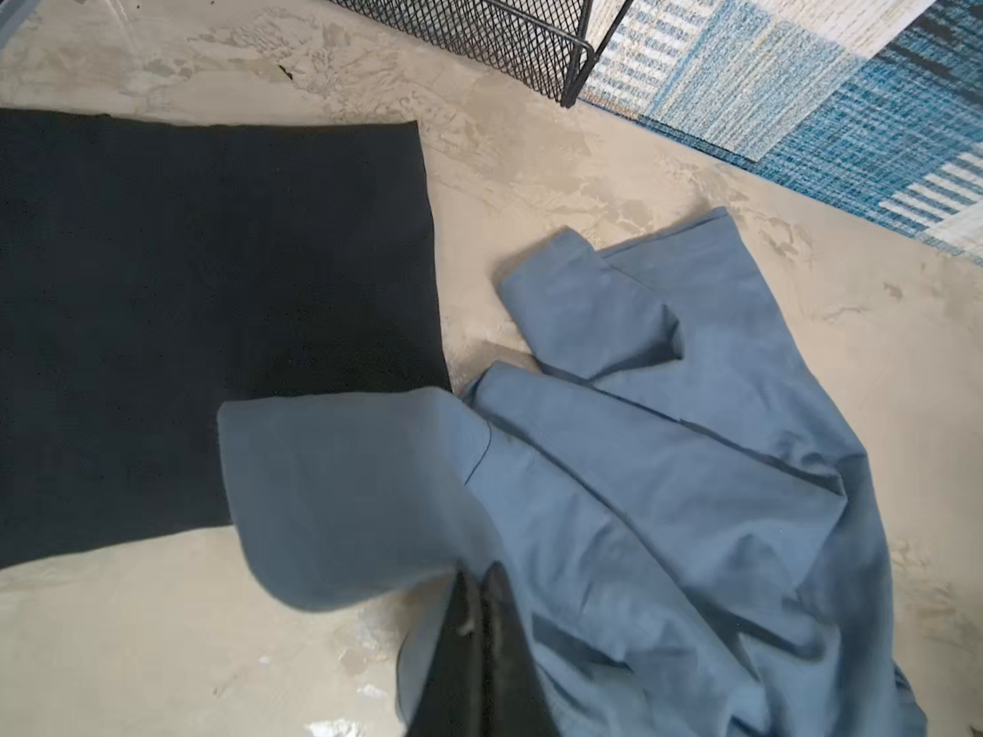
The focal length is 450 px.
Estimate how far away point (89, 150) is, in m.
0.26
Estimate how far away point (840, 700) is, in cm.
26.8
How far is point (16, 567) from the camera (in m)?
0.21
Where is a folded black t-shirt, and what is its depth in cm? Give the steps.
Position in the image: (170, 329)
Edges: (165, 535), (180, 125)
Size in pixels = sqrt((180 - 165)^2 + (535 - 125)^2) = 410 px
Actual size ≈ 21.9 cm
Distance = focal length * actual size / size in pixels = 450 * 21.9 / 410 = 24.0 cm
